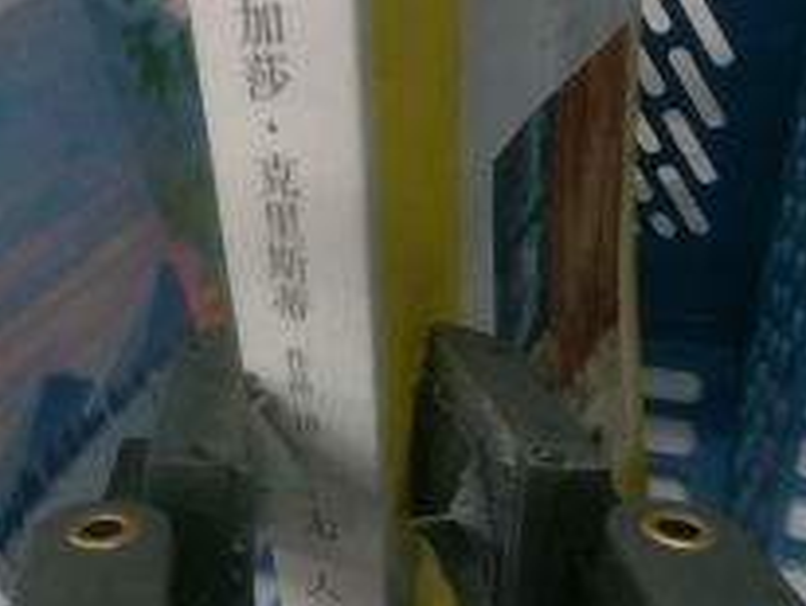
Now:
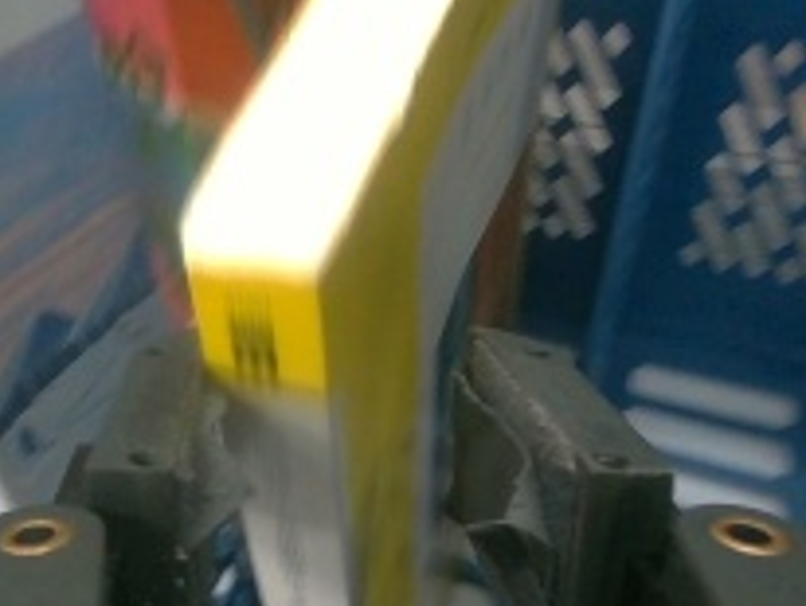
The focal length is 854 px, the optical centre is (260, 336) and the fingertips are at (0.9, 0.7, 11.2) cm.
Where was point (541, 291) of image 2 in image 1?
[662, 306]
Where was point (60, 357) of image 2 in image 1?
[77, 433]
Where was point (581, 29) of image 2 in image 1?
out of view
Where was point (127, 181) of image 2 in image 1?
[144, 202]
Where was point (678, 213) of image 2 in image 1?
out of view
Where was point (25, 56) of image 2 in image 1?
out of view
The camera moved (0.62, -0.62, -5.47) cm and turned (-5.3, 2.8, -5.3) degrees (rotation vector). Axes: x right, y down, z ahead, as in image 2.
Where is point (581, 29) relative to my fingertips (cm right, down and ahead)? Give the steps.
In image 1: out of view, so can't triangulate
Depth ≈ 27.3 cm
Right of the camera = (x - centre x) * depth / focal length = (581 - 260) * 27.3 / 854 = 10.3 cm
Down from the camera = (y - centre y) * depth / focal length = (29 - 336) * 27.3 / 854 = -9.8 cm
From the fingertips = (right, down, depth) - fingertips = (10.3, -9.8, 27.3) - (0.9, 0.7, 11.2) = (9.4, -10.5, 16.1) cm
Between the fingers? no
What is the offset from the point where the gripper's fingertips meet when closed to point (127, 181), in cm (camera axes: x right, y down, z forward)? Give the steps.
In image 1: (144, 202)
Lens distortion: small
With the camera's turn undone = (144, 202) rotated by (5.3, -2.8, 5.3) degrees = (115, 106)
Parallax in y = 106 - 181 = -75 px
Pixels from centre = 106 - 336 = -230 px
Depth = (focal length * move down - pixels from centre * move ahead) / parallax = (854 * (-0.62) - (-230) * (-5.47)) / (-75) = (-529.48 - 1258.1) / (-75) = -1787.58 / (-75) = 23.8 cm
Right of the camera = (x - centre x) * depth / focal length = (127 - 260) * 23.8 / 854 = -3.7 cm
Down from the camera = (y - centre y) * depth / focal length = (181 - 336) * 23.8 / 854 = -4.3 cm
From the fingertips = (right, down, depth) - fingertips = (-3.7, -4.3, 23.8) - (0.9, 0.7, 11.2) = (-4.6, -5.0, 12.6) cm
Between the fingers? no
